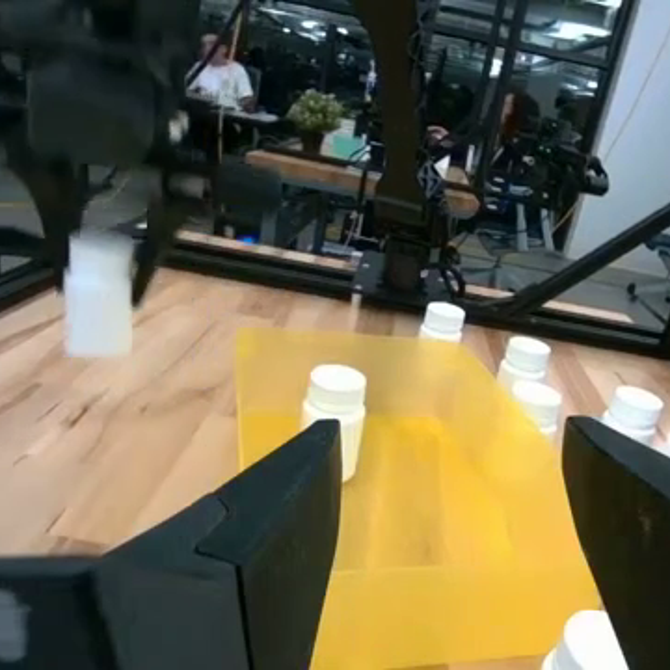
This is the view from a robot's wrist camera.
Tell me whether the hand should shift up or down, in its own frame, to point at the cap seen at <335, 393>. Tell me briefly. Move down.
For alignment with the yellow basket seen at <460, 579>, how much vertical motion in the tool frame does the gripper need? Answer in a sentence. To line the gripper up with the yellow basket in its own frame, it must move 12.6cm down.
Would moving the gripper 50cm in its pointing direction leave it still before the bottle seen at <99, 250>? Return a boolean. False
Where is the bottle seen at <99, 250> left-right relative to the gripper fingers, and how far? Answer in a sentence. To line the gripper up with the bottle seen at <99, 250>, it needs to move 18.3cm left.
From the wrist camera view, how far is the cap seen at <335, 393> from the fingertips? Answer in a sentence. Distance from the claw tips to the cap seen at <335, 393> is estimated at 26.4cm.
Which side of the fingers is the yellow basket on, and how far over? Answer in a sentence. Lining my fingers up with the yellow basket takes a sideways move of 1.3cm right.
